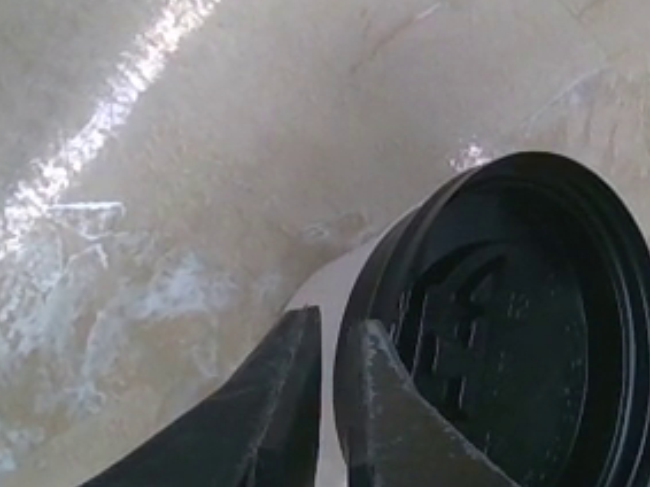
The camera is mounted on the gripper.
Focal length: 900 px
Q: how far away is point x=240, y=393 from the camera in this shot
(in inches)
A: 4.2 in
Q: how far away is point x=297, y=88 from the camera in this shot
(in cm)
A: 30.0 cm
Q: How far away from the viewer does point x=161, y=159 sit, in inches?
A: 11.3 in
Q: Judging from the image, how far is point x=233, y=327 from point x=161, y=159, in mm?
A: 58 mm
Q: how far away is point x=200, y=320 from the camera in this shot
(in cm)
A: 28.6 cm
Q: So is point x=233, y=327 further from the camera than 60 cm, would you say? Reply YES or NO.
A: NO
